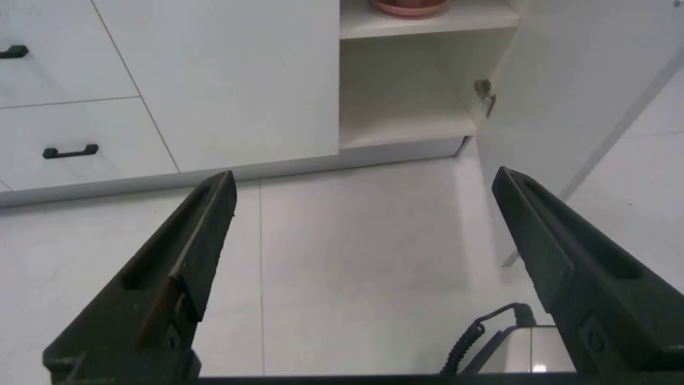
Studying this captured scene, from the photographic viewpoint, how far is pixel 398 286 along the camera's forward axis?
80.1 centimetres

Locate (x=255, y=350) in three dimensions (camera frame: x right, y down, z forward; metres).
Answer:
(-0.169, 0.304, 0.708)

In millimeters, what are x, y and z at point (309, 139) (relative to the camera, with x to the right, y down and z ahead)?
(-75, -141, 854)

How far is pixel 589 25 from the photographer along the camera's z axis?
0.59 m

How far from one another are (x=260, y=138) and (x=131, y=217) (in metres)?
0.40

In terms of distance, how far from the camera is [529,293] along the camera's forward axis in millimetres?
795

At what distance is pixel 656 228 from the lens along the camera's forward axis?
92.7 centimetres

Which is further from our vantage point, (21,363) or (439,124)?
(439,124)

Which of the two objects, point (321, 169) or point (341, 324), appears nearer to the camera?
point (341, 324)

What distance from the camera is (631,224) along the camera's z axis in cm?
93.3

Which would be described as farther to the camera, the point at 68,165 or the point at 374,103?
the point at 374,103

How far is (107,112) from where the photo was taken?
704mm

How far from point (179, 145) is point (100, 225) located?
317mm

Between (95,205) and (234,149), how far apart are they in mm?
428

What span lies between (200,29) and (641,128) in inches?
54.10

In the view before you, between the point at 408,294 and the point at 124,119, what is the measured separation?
2.318 ft

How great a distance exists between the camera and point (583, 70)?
24.42 inches

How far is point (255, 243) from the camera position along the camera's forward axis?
34.05 inches

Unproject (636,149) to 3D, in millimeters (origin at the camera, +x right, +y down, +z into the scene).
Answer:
(943, -156, 1115)

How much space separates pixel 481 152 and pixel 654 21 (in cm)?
47.8

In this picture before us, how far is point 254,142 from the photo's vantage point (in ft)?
2.72
